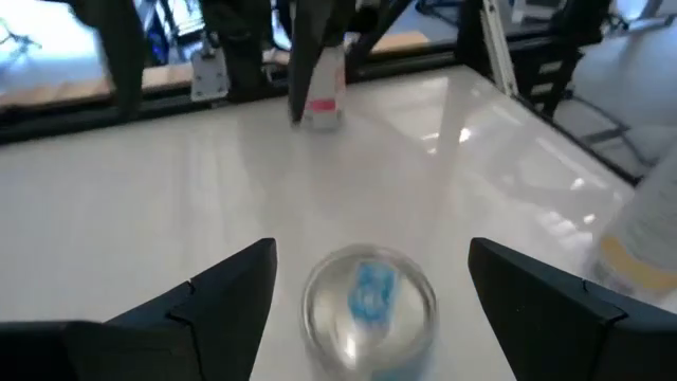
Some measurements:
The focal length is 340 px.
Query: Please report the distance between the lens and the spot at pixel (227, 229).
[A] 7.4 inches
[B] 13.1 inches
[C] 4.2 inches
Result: B
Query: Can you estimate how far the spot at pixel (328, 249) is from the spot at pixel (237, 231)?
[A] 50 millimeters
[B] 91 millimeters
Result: B
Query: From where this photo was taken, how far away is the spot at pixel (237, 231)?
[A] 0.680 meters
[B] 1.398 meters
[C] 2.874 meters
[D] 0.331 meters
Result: D
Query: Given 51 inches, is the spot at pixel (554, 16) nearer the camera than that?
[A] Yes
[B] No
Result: A
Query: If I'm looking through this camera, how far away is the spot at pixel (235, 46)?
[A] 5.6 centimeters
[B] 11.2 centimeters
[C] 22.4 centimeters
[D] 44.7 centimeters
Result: D
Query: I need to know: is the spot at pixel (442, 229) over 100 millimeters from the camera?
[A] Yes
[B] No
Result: A
